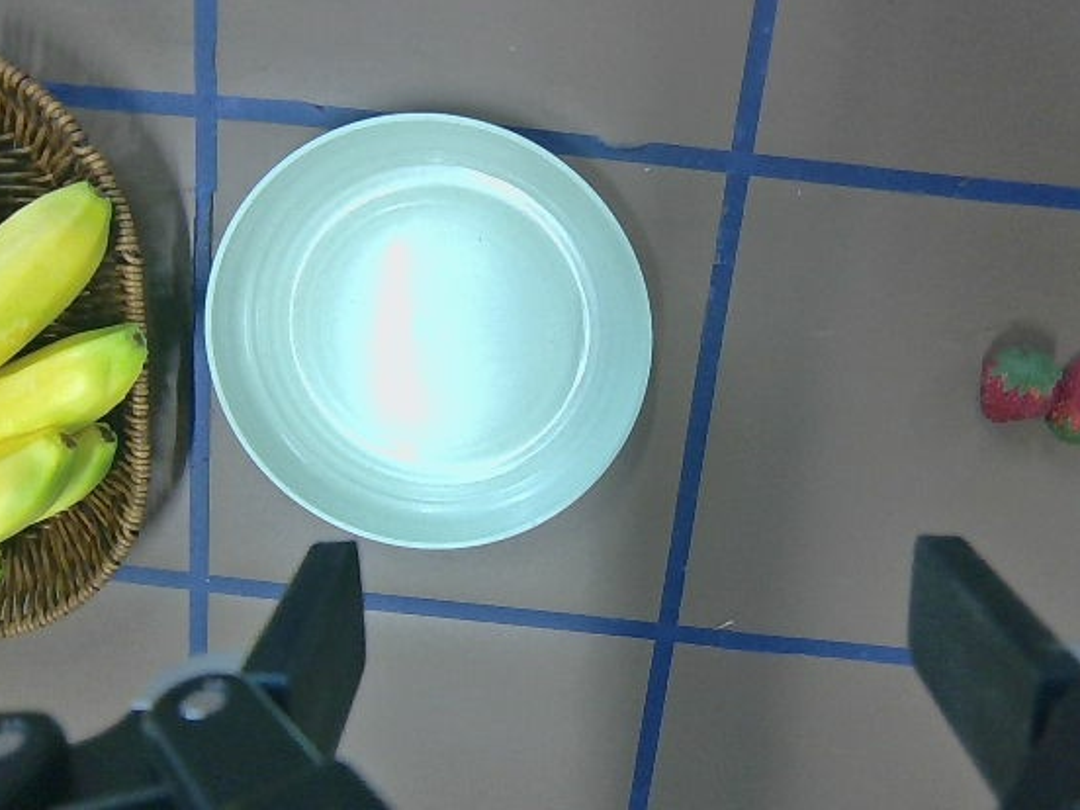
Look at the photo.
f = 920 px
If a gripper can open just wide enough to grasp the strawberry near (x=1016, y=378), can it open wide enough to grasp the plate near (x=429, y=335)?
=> no
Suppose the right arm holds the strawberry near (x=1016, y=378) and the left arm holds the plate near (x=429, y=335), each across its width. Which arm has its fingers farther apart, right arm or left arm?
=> left arm
